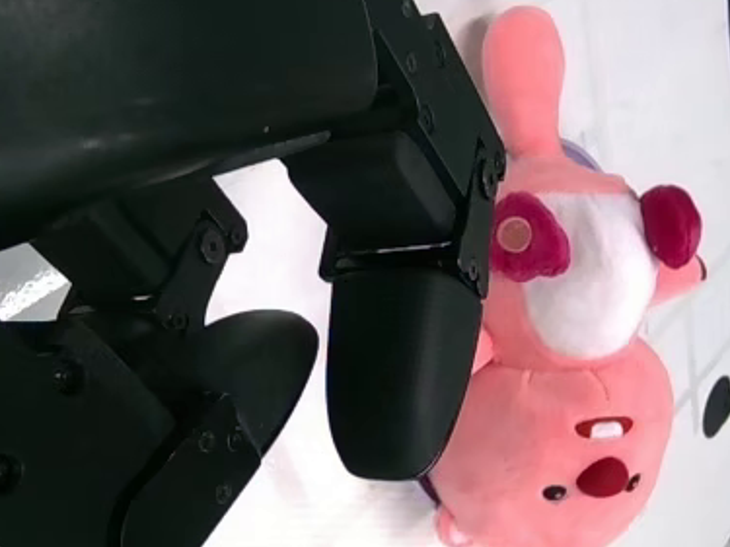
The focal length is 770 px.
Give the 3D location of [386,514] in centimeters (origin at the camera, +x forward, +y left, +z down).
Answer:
(39.9, -1.1, 12.7)

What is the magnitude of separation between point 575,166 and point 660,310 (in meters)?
0.295

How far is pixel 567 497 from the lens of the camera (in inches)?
12.96

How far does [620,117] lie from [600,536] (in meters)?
0.259

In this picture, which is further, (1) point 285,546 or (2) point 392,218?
(1) point 285,546

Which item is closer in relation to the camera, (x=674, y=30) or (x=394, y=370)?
(x=394, y=370)

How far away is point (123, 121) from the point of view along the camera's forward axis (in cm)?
6.5

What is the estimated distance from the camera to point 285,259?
1.042 ft

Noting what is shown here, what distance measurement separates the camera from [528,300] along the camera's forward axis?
12.21 inches

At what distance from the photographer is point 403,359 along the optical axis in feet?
0.408

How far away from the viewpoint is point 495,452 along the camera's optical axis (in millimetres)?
329

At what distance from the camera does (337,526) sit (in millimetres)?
373

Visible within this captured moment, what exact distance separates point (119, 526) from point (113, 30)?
56 millimetres

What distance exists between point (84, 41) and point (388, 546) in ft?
1.253

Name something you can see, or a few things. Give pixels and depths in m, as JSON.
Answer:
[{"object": "doll", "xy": [577, 372], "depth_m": 0.321}]

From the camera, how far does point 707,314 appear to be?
64.5cm

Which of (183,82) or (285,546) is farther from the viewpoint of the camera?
(285,546)

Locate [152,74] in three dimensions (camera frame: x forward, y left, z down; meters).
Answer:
(0.067, 0.018, -0.017)
